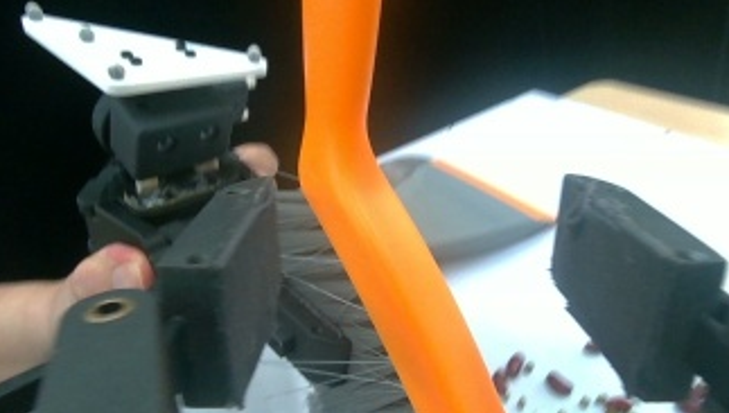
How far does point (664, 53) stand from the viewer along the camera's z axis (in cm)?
125.7

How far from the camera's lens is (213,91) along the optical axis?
0.221 m

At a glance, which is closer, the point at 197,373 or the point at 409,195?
the point at 197,373

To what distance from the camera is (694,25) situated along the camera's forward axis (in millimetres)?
1195

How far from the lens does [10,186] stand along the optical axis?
0.783 metres

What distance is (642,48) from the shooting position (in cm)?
127.9

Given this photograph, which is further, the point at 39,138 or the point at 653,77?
the point at 653,77

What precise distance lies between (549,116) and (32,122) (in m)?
0.753

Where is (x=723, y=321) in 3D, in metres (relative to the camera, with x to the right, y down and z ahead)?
(0.054, 0.017, 0.071)

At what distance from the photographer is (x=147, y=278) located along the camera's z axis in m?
0.180

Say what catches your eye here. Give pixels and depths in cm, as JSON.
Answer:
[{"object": "orange brush handle", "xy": [380, 251], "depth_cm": 7.3}]

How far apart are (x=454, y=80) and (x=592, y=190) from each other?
1.149 metres

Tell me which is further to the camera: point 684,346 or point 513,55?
point 513,55

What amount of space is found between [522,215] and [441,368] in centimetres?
33.9

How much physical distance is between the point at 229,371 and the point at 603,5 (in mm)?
1494

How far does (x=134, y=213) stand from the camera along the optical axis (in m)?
0.203

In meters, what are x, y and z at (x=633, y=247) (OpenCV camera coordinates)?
(0.044, 0.007, 0.078)

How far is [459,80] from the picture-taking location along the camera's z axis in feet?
3.917
